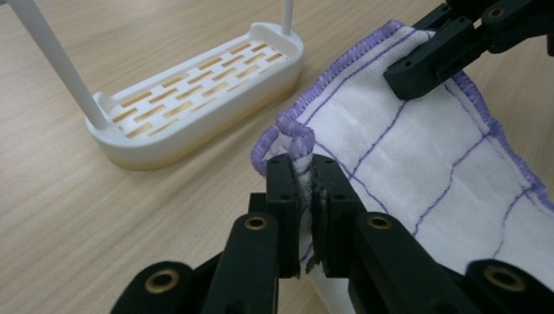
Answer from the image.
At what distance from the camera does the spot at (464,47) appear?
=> 5.0 inches
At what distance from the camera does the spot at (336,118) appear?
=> 5.3 inches
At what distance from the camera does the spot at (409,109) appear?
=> 5.6 inches
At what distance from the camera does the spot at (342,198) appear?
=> 3.0 inches
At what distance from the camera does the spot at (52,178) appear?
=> 6.7 inches
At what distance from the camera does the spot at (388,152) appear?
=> 5.5 inches
